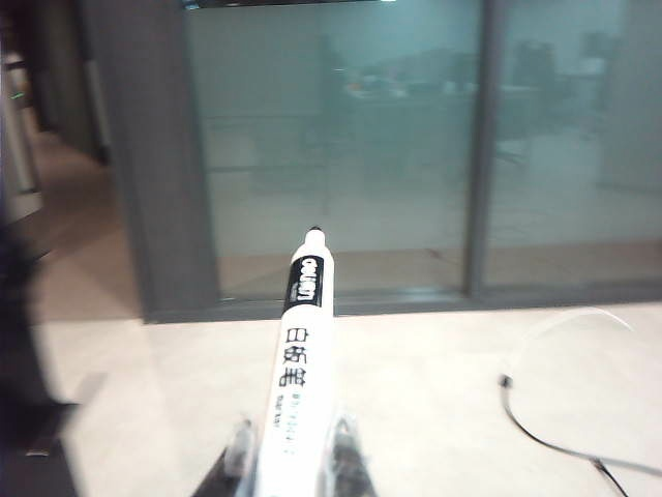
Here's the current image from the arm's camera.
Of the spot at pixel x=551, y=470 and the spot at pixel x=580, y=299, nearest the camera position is the spot at pixel x=551, y=470.
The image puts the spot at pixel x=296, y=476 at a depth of 0.08 meters.
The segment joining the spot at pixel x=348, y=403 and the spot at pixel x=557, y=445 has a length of 0.61 meters.
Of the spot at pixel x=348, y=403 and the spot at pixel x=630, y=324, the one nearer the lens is the spot at pixel x=348, y=403.
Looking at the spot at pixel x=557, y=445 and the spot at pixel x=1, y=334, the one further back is the spot at pixel x=557, y=445.
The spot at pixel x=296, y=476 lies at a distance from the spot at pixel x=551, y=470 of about 1.41 meters.
